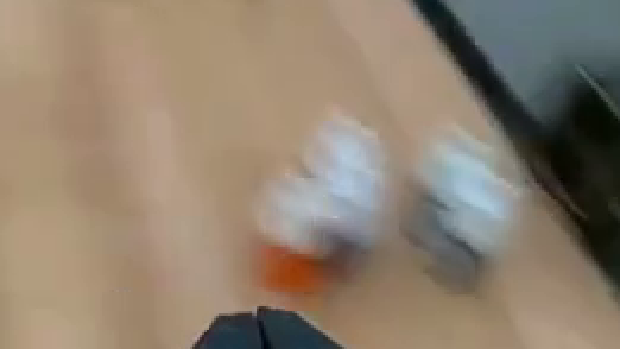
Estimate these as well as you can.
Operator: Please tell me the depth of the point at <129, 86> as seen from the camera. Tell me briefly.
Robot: That's 33.6cm.
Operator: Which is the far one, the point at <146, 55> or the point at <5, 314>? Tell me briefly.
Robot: I'd go with the point at <146, 55>.
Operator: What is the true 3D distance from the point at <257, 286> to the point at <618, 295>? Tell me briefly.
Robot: Around 13.9cm.
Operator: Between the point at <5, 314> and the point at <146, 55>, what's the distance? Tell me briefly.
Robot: They're about 14.9cm apart.
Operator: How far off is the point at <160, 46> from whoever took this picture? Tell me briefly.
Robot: About 35.9cm.
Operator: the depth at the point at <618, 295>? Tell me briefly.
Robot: It's roughly 31.3cm from the lens.
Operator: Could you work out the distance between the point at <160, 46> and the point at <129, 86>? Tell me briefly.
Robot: I'd say 3.3cm.
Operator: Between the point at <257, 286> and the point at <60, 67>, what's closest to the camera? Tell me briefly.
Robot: The point at <257, 286> is closest.
